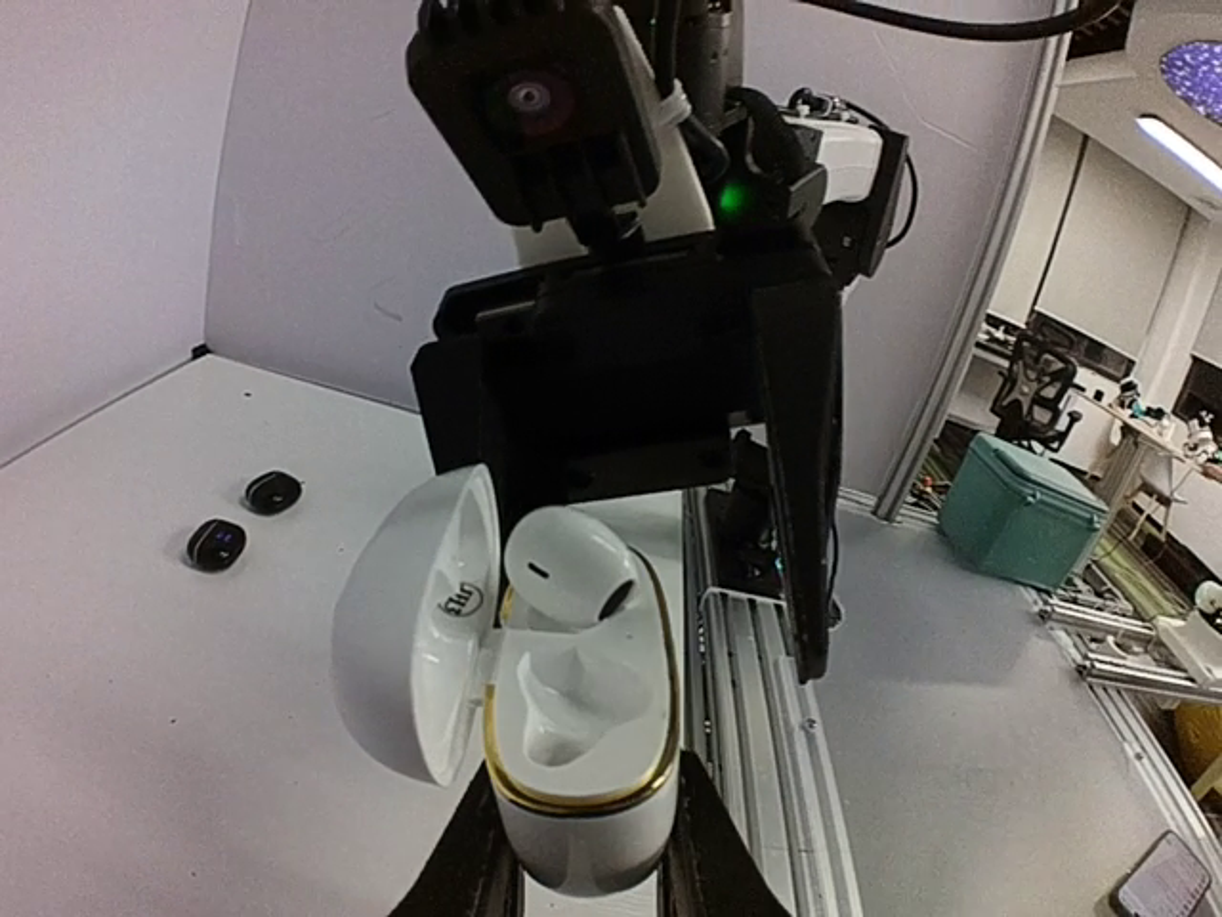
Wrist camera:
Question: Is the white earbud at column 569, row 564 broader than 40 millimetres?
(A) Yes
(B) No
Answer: B

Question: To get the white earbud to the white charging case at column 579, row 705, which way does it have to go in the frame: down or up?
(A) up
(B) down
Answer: B

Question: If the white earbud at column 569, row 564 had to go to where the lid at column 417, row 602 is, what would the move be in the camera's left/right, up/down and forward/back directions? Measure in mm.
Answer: left: 18 millimetres, then down: 3 millimetres, then back: 13 millimetres

